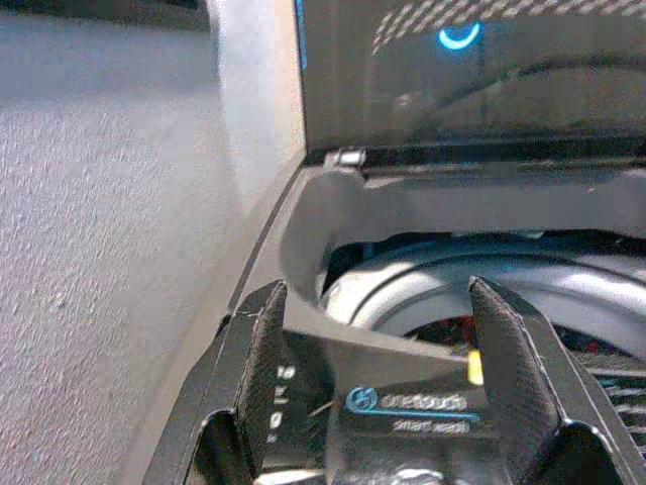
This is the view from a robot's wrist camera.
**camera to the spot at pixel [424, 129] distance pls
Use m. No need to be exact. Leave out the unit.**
0.45

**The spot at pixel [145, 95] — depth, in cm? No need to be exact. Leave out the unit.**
43

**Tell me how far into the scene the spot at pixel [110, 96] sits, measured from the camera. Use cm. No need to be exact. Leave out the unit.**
37

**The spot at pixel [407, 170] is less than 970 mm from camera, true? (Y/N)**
Y

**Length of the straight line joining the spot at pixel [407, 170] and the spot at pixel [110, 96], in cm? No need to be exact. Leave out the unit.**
30

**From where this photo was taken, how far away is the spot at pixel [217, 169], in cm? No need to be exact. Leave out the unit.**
60

